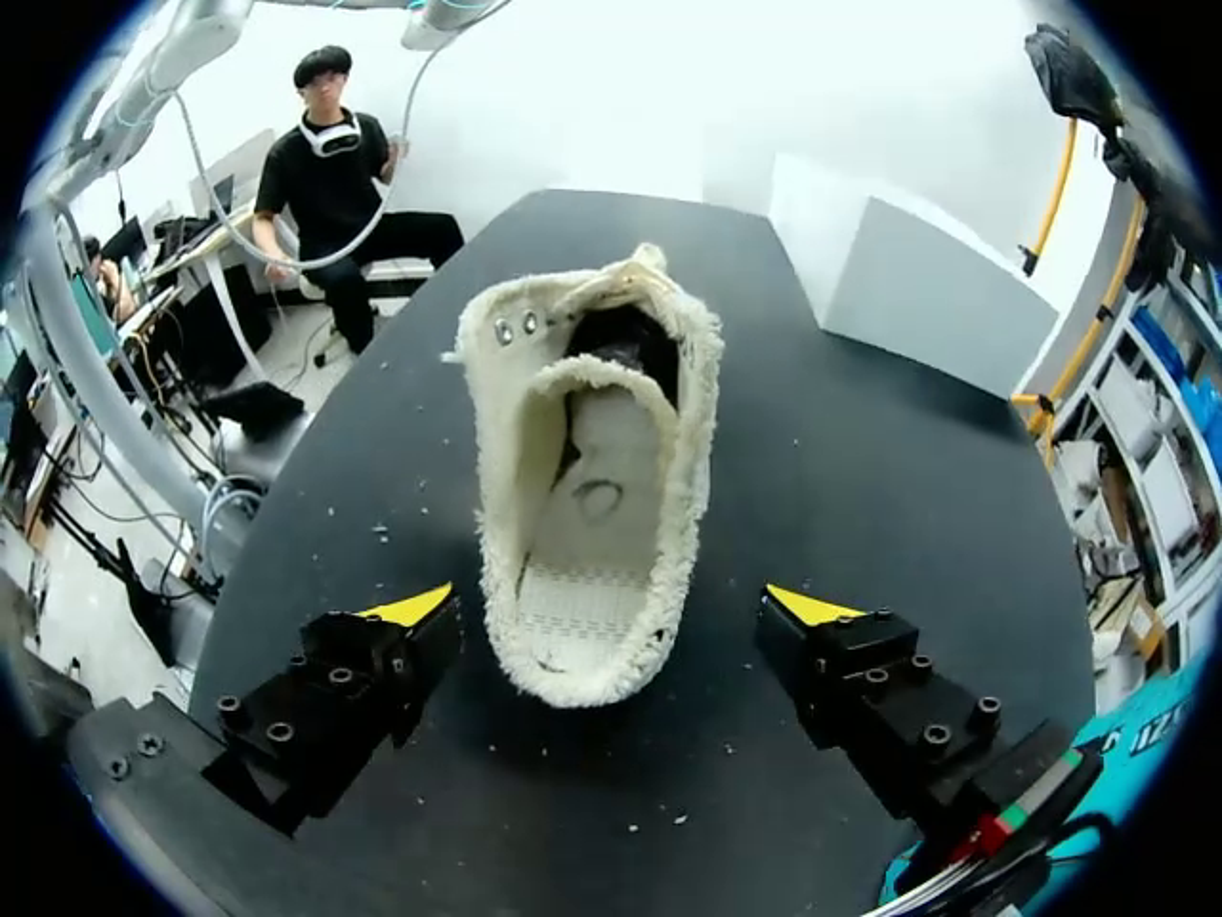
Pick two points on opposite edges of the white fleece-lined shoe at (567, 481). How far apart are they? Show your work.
Physical size ≈ 7.8 cm
Edge pixels: (481, 491), (706, 465)
Size in pixels = √((706 − 481)² + (491 − 465)²) = 226 px
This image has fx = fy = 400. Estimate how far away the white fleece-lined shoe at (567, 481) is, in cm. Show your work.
Distance from the camera = focal length × physical size ÷ size in pixels = 400 × 7.8 ÷ 226 = 13.8 cm
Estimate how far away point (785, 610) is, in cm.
9.3
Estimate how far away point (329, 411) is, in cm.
23.1
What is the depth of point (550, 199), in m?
0.530
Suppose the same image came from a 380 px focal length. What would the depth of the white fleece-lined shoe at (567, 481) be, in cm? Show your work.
Distance from the camera = focal length × physical size ÷ size in pixels = 380 × 7.8 ÷ 226 = 13.1 cm
